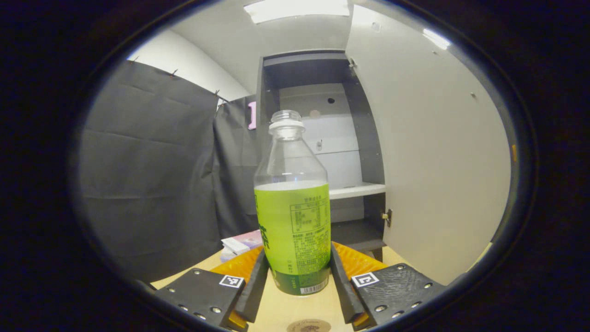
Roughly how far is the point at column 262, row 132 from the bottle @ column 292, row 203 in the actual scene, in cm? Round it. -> around 15 cm
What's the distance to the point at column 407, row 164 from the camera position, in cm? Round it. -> around 12 cm
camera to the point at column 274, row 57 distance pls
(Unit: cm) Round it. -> around 23 cm
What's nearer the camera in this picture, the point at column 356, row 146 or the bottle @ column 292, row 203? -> the bottle @ column 292, row 203
